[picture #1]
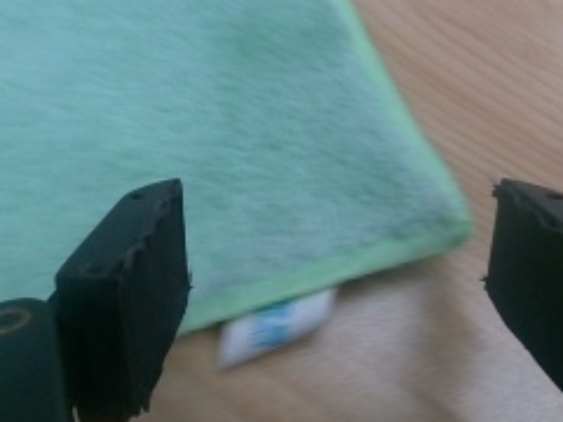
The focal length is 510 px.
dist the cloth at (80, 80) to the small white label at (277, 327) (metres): 0.09
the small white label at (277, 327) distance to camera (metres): 0.12
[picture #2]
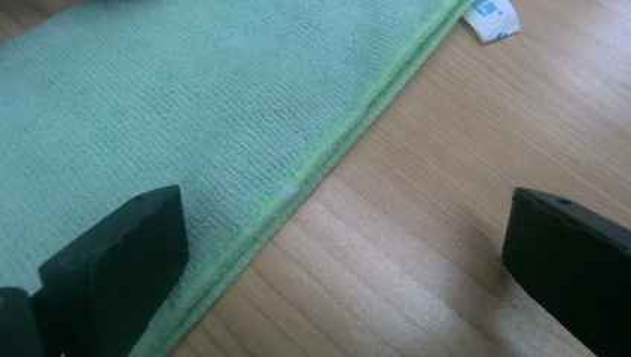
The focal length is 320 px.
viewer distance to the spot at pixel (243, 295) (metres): 0.09
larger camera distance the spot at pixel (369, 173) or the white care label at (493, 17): white care label at (493, 17)
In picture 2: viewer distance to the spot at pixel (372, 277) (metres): 0.10
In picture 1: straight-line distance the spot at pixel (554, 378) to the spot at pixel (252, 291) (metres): 0.07
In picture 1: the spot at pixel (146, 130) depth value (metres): 0.14
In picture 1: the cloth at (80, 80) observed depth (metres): 0.14
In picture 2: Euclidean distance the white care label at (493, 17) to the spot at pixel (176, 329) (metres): 0.17
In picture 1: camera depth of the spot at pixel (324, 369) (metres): 0.12
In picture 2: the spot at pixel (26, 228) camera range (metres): 0.09
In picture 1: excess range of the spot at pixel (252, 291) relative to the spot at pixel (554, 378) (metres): 0.04
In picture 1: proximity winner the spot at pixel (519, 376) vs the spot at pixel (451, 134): spot at pixel (519, 376)
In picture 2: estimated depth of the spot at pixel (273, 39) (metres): 0.12
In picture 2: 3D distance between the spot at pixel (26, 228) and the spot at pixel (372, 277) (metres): 0.10
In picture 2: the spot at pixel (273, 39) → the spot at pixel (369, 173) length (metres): 0.06
